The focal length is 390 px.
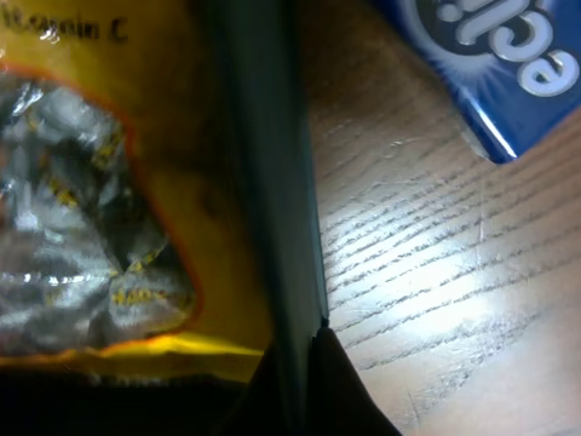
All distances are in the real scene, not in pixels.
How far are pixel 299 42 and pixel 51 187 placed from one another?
75 mm

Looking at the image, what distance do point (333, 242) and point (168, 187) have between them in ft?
0.18

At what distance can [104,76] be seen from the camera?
93mm

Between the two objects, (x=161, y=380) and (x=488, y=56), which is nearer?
(x=488, y=56)

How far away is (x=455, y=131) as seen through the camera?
0.368 ft

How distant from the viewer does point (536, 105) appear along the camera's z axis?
0.281 ft

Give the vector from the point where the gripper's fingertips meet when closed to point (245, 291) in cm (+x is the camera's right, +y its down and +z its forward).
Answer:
(-1.4, -1.5, 1.2)

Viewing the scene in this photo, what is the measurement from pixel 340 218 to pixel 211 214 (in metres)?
0.04

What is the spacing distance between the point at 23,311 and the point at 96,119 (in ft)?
0.19

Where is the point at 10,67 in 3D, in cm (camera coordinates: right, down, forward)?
(-6.5, -3.5, 9.2)

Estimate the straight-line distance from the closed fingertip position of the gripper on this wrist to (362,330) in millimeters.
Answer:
55

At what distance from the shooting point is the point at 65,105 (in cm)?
9.5

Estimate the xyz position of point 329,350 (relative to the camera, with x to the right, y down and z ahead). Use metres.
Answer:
(0.008, 0.027, 0.079)

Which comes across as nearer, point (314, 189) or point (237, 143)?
point (237, 143)

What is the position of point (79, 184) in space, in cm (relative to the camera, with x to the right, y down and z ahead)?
(-5.4, -0.9, 10.2)

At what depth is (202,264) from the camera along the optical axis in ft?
0.35

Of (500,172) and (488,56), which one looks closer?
(488,56)

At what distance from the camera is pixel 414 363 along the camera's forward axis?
14.8 cm

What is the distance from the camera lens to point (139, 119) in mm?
97

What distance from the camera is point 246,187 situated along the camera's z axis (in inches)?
4.00

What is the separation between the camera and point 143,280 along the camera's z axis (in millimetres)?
108

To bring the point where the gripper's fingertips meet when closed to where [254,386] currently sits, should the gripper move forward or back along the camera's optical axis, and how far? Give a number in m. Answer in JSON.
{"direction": "back", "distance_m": 0.030}

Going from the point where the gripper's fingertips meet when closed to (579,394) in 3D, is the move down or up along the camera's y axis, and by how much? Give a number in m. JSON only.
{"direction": "down", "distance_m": 0.033}

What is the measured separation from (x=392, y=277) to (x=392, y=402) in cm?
5.9
